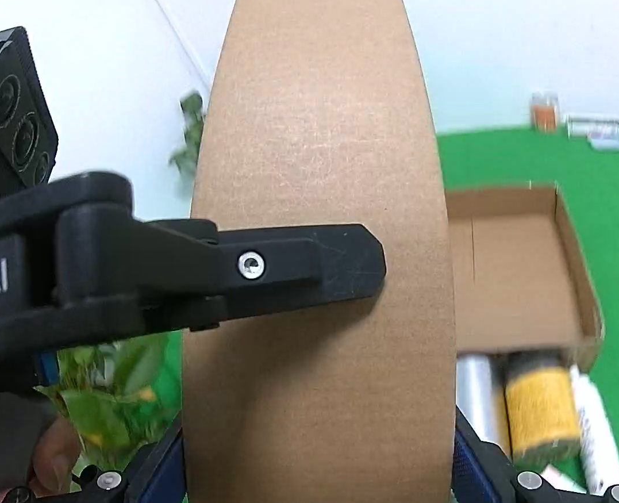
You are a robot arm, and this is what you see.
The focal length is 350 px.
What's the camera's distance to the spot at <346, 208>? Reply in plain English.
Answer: The depth is 97mm.
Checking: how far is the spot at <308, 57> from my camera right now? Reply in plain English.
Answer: The camera is 115mm from the spot at <308, 57>.
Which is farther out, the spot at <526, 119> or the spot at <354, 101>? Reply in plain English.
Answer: The spot at <526, 119> is deeper.
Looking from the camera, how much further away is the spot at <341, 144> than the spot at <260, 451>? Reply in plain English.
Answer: It's 21mm deeper.
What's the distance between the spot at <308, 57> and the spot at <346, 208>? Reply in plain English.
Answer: Close to 62mm.
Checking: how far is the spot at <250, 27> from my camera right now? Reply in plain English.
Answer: Roughly 125mm.
